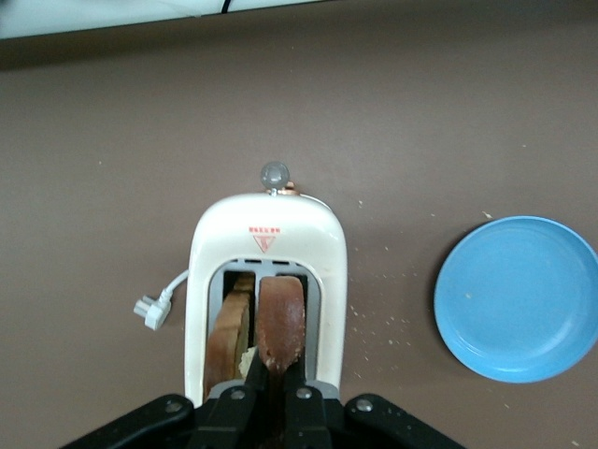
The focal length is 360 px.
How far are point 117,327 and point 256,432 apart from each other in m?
0.399

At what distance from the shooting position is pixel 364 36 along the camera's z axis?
1.384ft

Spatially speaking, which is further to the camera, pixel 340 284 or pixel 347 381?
pixel 347 381

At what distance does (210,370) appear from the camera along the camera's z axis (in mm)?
216

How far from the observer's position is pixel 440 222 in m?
0.437

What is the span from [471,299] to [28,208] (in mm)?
553

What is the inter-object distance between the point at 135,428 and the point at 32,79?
1.611 feet

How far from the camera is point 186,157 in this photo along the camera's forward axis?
435 millimetres

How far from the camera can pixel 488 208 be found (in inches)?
17.11

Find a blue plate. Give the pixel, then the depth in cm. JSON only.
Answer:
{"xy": [519, 299], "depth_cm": 43.5}

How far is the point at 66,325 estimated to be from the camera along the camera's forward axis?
45.2cm

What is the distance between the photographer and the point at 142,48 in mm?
426

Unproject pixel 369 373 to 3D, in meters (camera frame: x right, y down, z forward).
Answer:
(0.084, 0.182, 0.452)

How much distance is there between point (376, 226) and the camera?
43.8 cm

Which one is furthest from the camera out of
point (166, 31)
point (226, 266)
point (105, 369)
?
point (105, 369)

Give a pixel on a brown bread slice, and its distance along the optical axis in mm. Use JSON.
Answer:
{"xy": [281, 318], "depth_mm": 146}

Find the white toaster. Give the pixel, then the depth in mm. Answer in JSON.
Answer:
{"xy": [266, 245], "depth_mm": 280}

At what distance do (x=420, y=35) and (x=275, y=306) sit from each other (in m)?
0.405

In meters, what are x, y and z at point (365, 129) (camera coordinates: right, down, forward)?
(0.076, -0.117, 0.430)

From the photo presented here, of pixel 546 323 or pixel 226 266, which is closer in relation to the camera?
pixel 226 266
